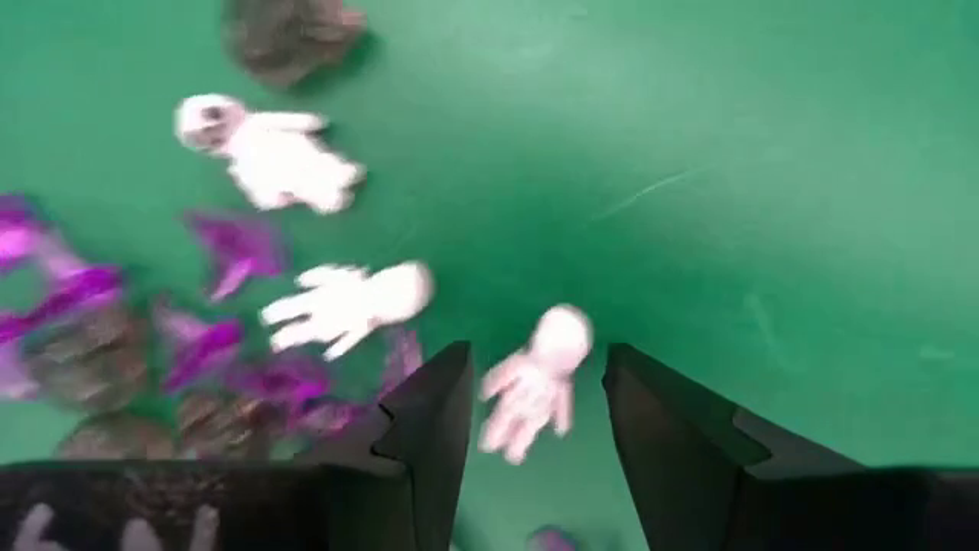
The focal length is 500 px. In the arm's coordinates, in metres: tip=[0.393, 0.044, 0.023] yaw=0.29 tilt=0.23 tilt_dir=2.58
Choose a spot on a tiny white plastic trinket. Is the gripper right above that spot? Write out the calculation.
Tiny white plastic trinket: at (530, 380)
Going straight down, the gripper lands at: (537, 359)
Gap right in the picture ≈ -0.002 m
Gap up in the picture ≈ -0.006 m
Picture right, in the arm's axes = (cos(yaw), sin(yaw)) = (cos(0.29), sin(0.29)) = (0.958, 0.286)
Picture up, in the arm's axes = (-sin(yaw), cos(yaw)) = (-0.286, 0.958)
Move = gap right * picture right + gap up * picture up = -0.002 * (0.958, 0.286) + (-0.006) * (-0.286, 0.958) = (0.000, -0.006) m
Target = tip + move = (0.393, 0.044) + (0.000, -0.006) = (0.393, 0.038) m
Length of the move = sqrt(0.000^2 + (-0.006)^2) = 0.006 m
Lined up (within 0.02 m)? 0.006 < 0.02, so yes
